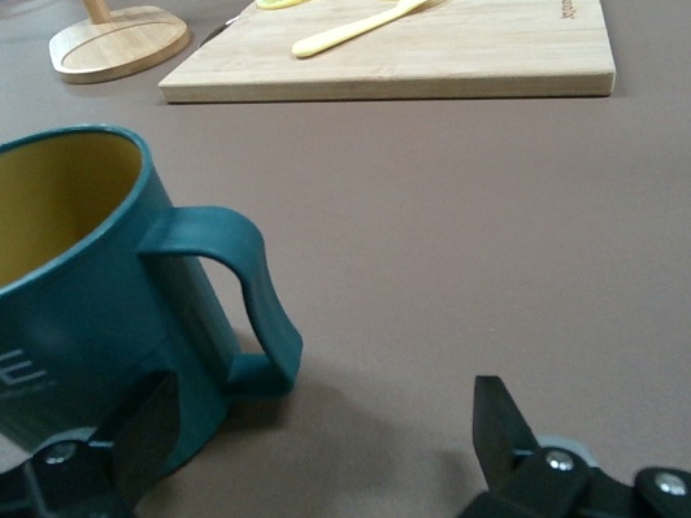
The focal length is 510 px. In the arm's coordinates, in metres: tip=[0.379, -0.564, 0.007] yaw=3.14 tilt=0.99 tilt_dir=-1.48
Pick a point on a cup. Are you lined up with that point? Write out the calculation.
Cup: pixel (75, 291)
Spot straight below the gripper: (336, 425)
Error right in the image ≈ -0.044 m
Error up in the image ≈ -0.010 m, after correcting for the viewing angle (in raw pixels, the point is above the landing spot)
Image right, in the arm's axes = (cos(yaw), sin(yaw)) = (cos(3.14), sin(3.14)) = (-1.000, 0.002)
Image up, in the arm's axes = (-sin(yaw), cos(yaw)) = (-0.002, -1.000)
Move = error right × image right + error up × image up = -0.044 × (-1.000, 0.002) + (-0.010) × (-0.002, -1.000) = (0.044, 0.010) m
Goal = tip + move = (0.379, -0.564) + (0.044, 0.010) = (0.423, -0.554) m
Distance to move = √(0.044² + 0.010²) = 0.045 m
Lined up (within 0.02 m)? 0.045 ≥ 0.02, so no
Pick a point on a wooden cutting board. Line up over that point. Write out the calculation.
Wooden cutting board: pixel (520, 31)
Spot straight below the gripper: (336, 425)
Error right in the image ≈ 0.132 m
Error up in the image ≈ 0.270 m
Image right, in the arm's axes = (cos(yaw), sin(yaw)) = (cos(3.14), sin(3.14)) = (-1.000, 0.002)
Image up, in the arm's axes = (-sin(yaw), cos(yaw)) = (-0.002, -1.000)
Move = error right × image right + error up × image up = 0.132 × (-1.000, 0.002) + 0.270 × (-0.002, -1.000) = (-0.133, -0.270) m
Goal = tip + move = (0.379, -0.564) + (-0.133, -0.270) = (0.246, -0.834) m
Distance to move = √((-0.133)² + (-0.270)²) = 0.301 m
Lined up before the move (within 0.02 m)? 0.301 ≥ 0.02, so no
